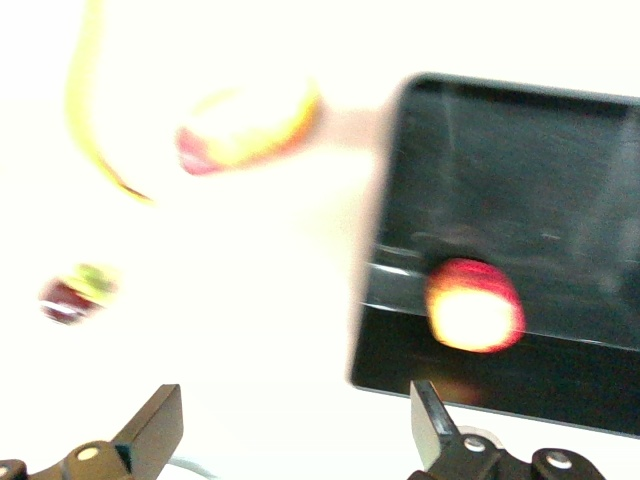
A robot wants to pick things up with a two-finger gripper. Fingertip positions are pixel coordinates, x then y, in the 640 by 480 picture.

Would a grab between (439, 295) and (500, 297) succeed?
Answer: No

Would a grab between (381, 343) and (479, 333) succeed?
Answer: No

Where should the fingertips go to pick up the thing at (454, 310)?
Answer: [[420, 299], [517, 311]]

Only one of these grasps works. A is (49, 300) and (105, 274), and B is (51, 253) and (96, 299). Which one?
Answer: A

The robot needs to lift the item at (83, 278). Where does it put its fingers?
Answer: [[51, 266], [107, 314]]

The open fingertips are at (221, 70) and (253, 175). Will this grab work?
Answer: Yes

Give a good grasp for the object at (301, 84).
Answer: [[221, 72], [263, 169]]

